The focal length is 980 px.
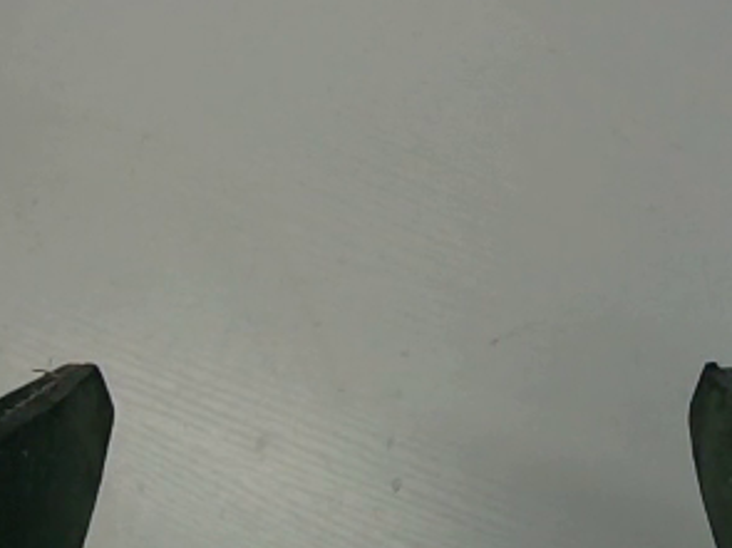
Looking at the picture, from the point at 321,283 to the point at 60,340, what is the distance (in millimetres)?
105

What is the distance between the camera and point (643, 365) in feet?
1.24

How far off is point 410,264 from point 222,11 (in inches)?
6.00

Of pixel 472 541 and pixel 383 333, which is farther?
pixel 383 333

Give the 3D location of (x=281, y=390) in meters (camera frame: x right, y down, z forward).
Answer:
(-0.032, 0.044, 0.378)

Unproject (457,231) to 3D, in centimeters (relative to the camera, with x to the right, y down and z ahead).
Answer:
(3.8, -1.8, 40.2)

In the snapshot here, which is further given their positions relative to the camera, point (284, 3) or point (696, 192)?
point (284, 3)

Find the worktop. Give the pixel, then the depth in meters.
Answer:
[428, 30], 0.441 meters

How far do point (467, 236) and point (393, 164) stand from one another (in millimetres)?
45

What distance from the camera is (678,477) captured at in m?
0.36

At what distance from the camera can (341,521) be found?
0.36 meters

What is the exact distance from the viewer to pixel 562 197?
1.333 feet

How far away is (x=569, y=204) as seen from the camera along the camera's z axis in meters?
0.41

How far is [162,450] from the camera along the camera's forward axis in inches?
14.58

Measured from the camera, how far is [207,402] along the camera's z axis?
14.85 inches

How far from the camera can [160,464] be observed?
1.209ft

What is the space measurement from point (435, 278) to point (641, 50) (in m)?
0.15

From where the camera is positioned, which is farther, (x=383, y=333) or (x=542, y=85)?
(x=542, y=85)
